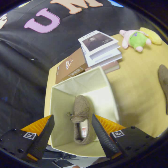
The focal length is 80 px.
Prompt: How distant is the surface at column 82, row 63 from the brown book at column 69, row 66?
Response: It's about 11 cm.

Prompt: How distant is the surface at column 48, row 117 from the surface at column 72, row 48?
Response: It's about 82 cm.

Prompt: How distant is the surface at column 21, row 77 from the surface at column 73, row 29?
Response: It's about 77 cm.

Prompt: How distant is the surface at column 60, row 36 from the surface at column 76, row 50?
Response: It's about 25 cm.

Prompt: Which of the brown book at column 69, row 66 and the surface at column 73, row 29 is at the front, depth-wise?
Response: The brown book at column 69, row 66 is in front.

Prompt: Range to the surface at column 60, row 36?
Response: Approximately 60 cm.

